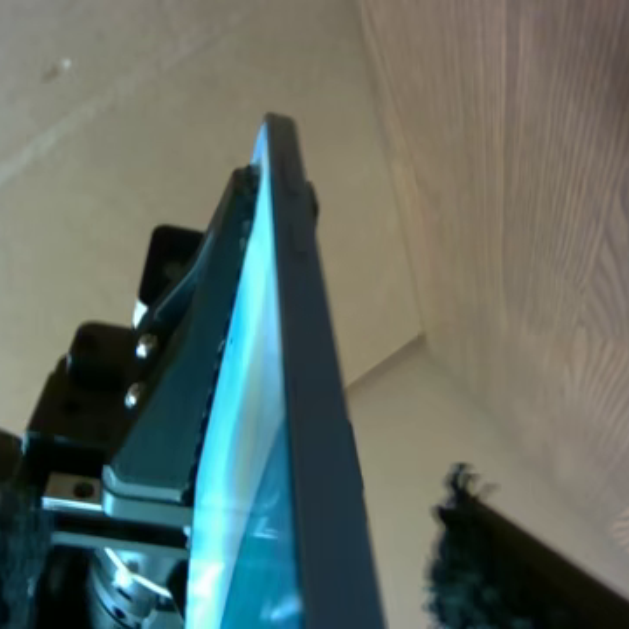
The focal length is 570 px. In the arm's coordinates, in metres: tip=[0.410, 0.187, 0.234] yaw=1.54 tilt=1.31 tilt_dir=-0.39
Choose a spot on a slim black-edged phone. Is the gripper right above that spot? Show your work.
Slim black-edged phone: pixel (292, 402)
Where the gripper would land: right of the picture
Offset right in the picture ≈ -0.015 m
Offset up in the picture ≈ 0.023 m
Picture right, in the arm's axes = (cos(yaw), sin(yaw)) = (cos(1.54), sin(1.54)) = (0.031, 1.000)
Picture up, in the arm's axes = (-sin(yaw), cos(yaw)) = (-1.000, 0.031)
Move = offset right × picture right + offset up × picture up = -0.015 × (0.031, 1.000) + 0.023 × (-1.000, 0.031) = (-0.023, -0.014) m
Target = tip + move = (0.410, 0.187) + (-0.023, -0.014) = (0.387, 0.173) m
Distance to move = √((-0.023)² + (-0.014)²) = 0.027 m
Lined up (within 0.02 m)? 0.027 ≥ 0.02, so no
